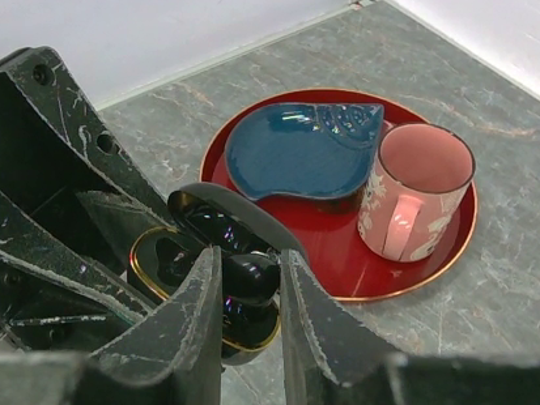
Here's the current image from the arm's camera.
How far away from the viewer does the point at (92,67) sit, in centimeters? about 69.4 centimeters
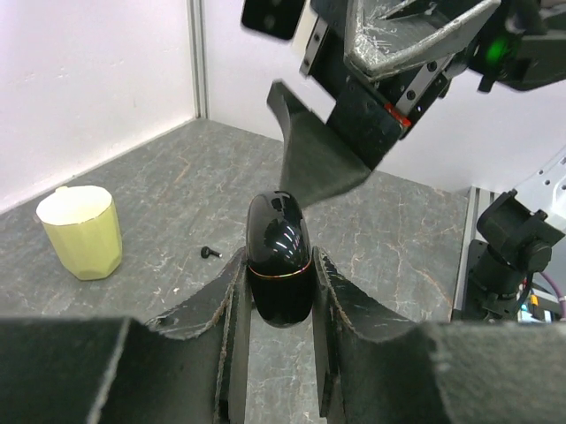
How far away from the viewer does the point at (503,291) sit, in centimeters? about 48.8 centimeters
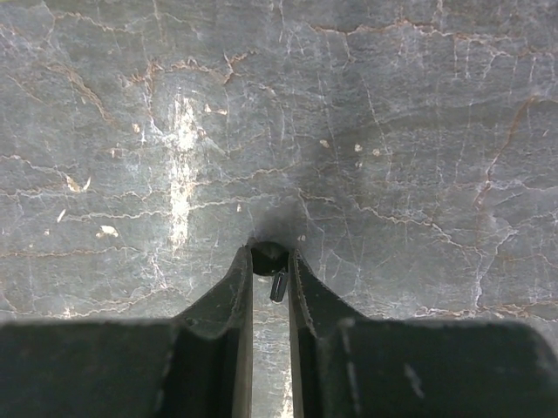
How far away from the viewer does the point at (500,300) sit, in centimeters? about 15.1 centimeters
